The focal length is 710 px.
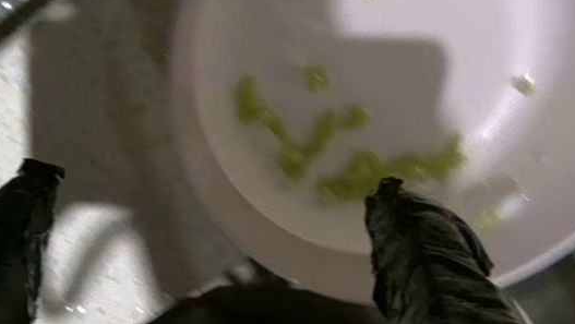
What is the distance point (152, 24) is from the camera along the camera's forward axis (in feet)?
0.715

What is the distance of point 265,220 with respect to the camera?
208mm

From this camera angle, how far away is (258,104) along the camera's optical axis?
221 mm

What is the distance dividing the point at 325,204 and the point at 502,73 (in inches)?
2.54

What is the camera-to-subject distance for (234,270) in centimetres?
24.4

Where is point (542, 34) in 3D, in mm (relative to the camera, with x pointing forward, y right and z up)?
(233, 71, 36)

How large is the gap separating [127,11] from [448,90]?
9.9 cm

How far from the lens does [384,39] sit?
22.8 centimetres

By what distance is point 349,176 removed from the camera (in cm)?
22.9

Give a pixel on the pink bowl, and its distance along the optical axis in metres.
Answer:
(434, 61), 0.232 metres

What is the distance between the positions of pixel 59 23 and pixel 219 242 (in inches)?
3.43

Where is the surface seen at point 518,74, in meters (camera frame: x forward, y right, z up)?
(0.234, 0.066, 0.024)

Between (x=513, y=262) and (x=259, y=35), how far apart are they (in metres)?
0.095

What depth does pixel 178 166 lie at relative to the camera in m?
0.231

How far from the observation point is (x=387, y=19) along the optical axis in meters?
0.227
